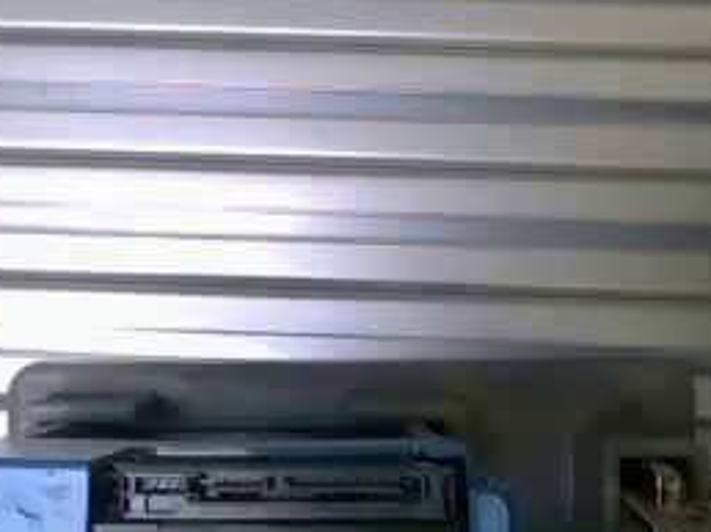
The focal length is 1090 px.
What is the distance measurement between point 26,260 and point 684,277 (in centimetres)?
21.4

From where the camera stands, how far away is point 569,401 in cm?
34.9

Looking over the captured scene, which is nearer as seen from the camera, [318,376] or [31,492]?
[31,492]

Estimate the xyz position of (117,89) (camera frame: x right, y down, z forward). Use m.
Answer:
(-0.078, -0.058, 0.354)

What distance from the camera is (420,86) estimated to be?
0.36 meters

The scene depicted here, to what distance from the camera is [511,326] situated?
1.158 feet

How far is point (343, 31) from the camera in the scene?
35.5 cm

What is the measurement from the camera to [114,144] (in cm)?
35.1

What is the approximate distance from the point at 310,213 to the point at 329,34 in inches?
2.32

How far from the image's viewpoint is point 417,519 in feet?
0.64

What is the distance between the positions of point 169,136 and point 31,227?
2.13 inches

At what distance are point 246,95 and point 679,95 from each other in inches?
5.56

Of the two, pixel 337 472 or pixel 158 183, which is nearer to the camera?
pixel 337 472

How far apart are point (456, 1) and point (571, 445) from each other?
0.486 feet

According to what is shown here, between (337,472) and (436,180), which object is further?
(436,180)

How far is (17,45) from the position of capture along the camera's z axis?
0.35 metres

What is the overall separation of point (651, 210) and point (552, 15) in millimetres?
72

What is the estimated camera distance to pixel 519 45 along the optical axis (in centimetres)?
35.7

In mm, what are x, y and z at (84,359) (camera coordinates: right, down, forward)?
(-88, 30, 349)

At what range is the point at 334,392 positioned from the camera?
1.140 ft

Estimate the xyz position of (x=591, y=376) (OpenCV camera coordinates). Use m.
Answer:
(0.075, 0.035, 0.350)
